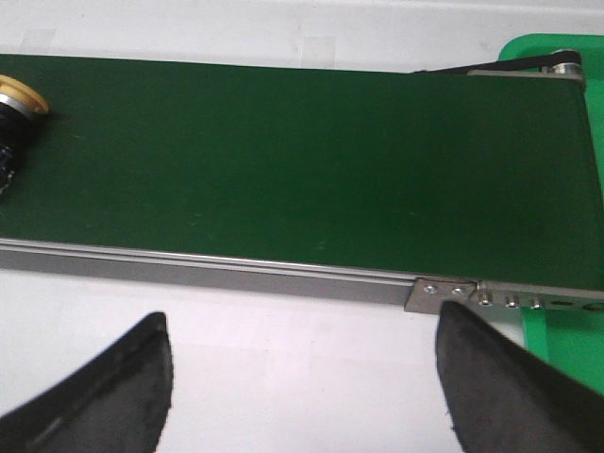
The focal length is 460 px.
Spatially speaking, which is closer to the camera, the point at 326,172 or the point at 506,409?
the point at 506,409

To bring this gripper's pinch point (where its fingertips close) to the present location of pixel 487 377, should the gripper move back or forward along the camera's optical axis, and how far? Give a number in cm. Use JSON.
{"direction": "back", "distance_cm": 2.8}

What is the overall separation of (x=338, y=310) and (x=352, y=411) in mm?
67

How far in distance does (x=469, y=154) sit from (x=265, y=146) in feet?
0.435

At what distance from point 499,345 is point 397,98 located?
0.256 metres

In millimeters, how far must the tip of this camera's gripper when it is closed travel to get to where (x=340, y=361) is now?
216

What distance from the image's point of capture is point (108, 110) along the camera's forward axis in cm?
33.3

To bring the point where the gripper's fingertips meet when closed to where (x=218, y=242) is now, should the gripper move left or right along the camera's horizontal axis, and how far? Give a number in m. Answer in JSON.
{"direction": "left", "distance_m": 0.053}

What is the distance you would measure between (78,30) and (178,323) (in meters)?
0.313

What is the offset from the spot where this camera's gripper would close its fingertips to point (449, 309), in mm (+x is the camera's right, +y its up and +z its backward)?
(32, 10, 9)

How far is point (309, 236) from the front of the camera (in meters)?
0.283

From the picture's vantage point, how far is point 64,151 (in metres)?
0.321

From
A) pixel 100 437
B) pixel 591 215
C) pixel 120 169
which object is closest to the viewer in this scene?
pixel 100 437

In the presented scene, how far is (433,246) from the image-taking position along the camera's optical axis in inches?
10.84

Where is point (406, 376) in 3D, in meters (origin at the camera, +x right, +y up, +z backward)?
(0.072, -0.108, -0.313)

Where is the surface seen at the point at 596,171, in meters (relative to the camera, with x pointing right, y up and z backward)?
(0.185, 0.028, -0.292)

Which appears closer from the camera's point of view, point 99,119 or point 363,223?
point 363,223

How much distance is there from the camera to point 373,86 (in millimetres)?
327

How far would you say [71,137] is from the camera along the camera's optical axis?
12.82 inches

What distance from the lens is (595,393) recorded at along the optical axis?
0.075 meters

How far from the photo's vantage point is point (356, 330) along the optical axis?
1.075 ft

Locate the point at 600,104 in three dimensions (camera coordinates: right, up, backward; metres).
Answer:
(0.250, 0.092, -0.388)

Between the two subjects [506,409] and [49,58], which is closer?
[506,409]

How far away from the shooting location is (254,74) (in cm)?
33.8

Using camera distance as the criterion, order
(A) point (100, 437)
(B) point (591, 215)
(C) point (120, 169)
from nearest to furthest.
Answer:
(A) point (100, 437) → (B) point (591, 215) → (C) point (120, 169)

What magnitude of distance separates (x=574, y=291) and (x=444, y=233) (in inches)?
2.95

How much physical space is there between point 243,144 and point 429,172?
0.123 m
